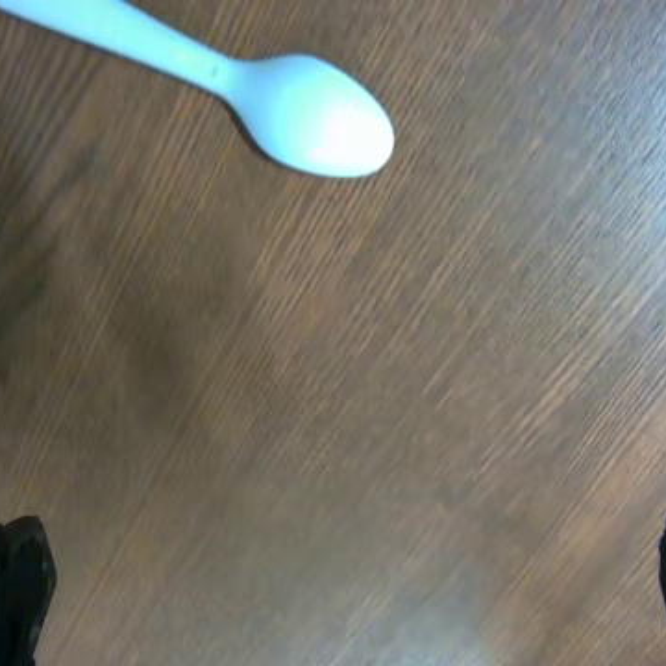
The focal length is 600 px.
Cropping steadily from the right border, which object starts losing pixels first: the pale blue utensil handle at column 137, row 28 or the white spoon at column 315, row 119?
the white spoon

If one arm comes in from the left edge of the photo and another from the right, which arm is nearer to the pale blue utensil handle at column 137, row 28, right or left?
left

